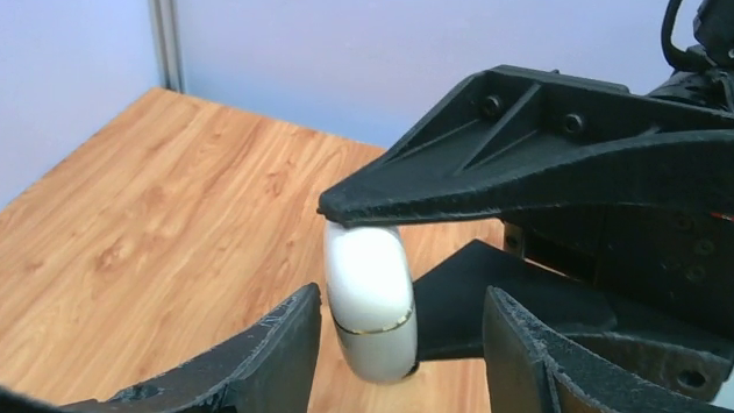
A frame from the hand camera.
[INFO] the white earbud at (x=370, y=286) long side: 4 centimetres
[INFO] width of the white earbud at (x=370, y=286) in scene: 2 centimetres
[INFO] the white earbud at (x=370, y=286) z distance from camera: 13 centimetres
